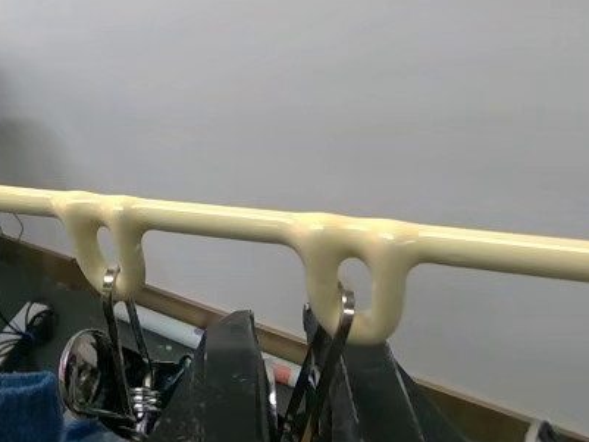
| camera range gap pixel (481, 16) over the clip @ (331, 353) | 669 mm |
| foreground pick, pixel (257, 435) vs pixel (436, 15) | pixel (257, 435) |
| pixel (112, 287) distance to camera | 95 mm |
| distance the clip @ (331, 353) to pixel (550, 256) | 29 mm |
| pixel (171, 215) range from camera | 87 mm |
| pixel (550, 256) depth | 71 mm |
